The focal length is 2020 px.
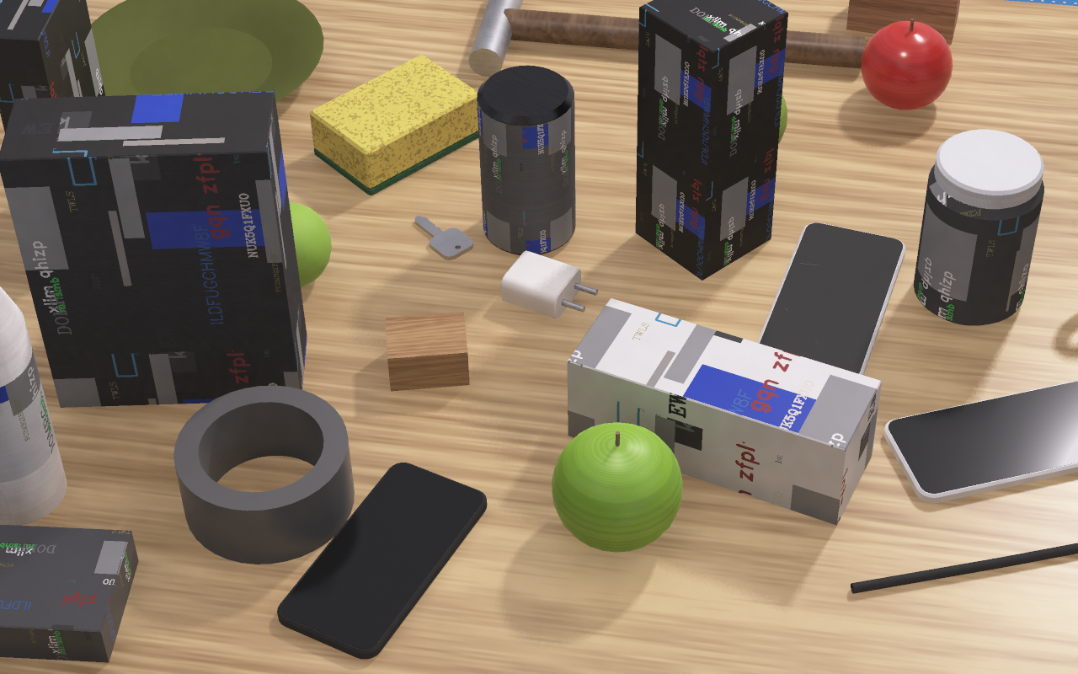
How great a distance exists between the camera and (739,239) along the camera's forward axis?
4.603 feet

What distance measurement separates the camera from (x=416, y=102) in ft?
4.891

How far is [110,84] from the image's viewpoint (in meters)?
1.565

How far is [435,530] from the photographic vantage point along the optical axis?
122.5 centimetres

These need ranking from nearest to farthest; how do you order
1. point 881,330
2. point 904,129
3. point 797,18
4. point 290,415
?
point 290,415
point 881,330
point 904,129
point 797,18

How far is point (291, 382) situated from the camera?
51.52 inches

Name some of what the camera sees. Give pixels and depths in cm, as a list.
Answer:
- box (157, 244): 122.7 cm
- phone (834, 296): 137.3 cm

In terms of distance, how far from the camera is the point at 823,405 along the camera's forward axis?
3.980ft

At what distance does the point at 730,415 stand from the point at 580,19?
49.0 centimetres

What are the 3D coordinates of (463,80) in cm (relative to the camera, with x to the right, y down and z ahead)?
(-5.9, -20.1, 157.9)

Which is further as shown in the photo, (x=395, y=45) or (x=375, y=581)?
(x=395, y=45)

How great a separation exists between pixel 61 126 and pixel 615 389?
0.369m

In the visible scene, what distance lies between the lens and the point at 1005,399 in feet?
4.255

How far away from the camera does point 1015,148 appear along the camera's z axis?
1.312 metres

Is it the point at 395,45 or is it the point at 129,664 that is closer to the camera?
the point at 129,664

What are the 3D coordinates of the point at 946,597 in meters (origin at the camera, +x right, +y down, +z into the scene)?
(0.240, 0.154, 1.189)

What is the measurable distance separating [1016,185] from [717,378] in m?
0.235

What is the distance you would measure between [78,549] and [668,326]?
384mm
